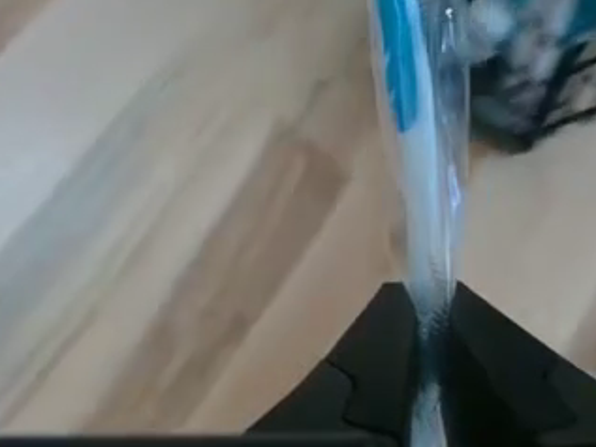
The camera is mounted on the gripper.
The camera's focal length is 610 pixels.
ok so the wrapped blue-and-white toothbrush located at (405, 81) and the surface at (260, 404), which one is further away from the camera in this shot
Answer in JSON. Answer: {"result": "surface at (260, 404)"}
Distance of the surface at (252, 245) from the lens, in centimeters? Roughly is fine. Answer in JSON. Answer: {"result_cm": 24}
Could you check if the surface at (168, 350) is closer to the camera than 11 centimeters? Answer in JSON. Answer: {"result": false}
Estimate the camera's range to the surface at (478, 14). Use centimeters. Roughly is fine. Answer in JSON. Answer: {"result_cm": 24}
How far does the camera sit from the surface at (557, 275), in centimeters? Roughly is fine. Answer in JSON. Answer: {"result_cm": 28}
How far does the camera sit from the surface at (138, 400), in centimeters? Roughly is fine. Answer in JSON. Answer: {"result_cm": 23}
